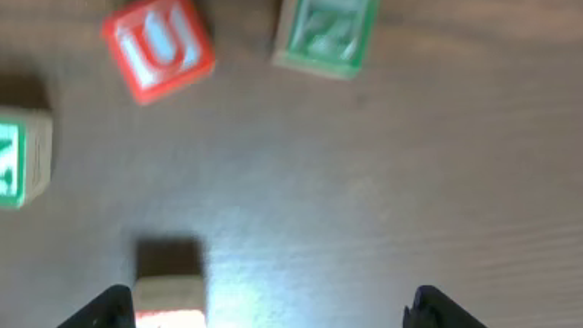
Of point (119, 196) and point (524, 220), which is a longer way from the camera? Point (524, 220).
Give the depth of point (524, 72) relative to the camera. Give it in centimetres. I'd say 21.8 cm.
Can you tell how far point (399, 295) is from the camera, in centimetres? Maybe 23.1 cm.
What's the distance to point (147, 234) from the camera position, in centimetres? Roughly 20.7 cm from the viewpoint.
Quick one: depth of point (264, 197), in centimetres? 21.2 cm.
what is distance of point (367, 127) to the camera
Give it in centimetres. Close to 21.3 cm.
